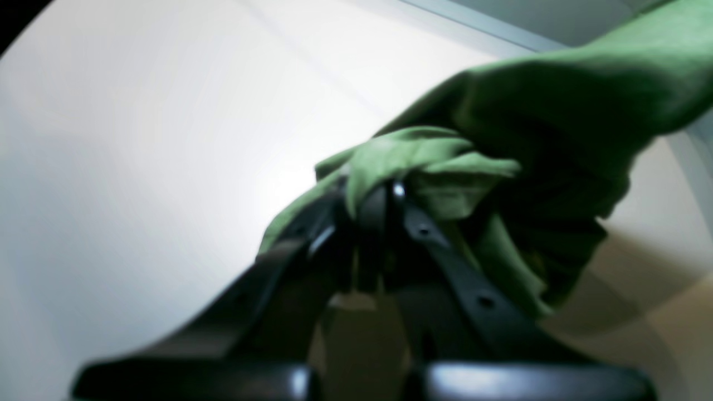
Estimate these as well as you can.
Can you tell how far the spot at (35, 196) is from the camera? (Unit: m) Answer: about 0.216 m
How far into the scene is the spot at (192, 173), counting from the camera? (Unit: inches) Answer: about 10.1 in
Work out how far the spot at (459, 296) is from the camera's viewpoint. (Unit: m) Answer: about 0.063 m
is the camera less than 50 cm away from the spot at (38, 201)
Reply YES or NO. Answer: YES
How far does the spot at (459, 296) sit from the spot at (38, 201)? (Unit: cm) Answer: about 29.8 cm
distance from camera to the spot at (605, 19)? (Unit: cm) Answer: about 53.9 cm
